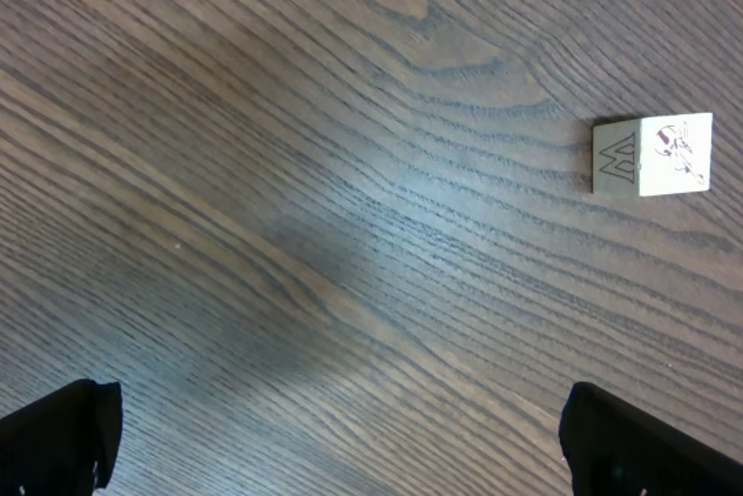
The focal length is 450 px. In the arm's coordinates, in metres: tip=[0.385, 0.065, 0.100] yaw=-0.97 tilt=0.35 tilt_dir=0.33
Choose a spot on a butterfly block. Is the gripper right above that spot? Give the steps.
Butterfly block: pixel (654, 149)
Where the gripper would land: (298, 294)
Error right in the picture: about 0.139 m
Error up in the picture: about 0.065 m
Picture right, in the arm's axes = (cos(yaw), sin(yaw)) = (cos(-0.97), sin(-0.97)) = (0.565, -0.825)
Picture up, in the arm's axes = (-sin(yaw), cos(yaw)) = (0.825, 0.565)
Move = error right * picture right + error up * picture up = 0.139 * (0.565, -0.825) + 0.065 * (0.825, 0.565) = (0.132, -0.078) m
Target = tip + move = (0.385, 0.065) + (0.132, -0.078) = (0.517, -0.013) m
Distance to move = sqrt(0.132^2 + (-0.078)^2) = 0.153 m
Lined up (within 0.02 m)? 0.153 >= 0.02, so no
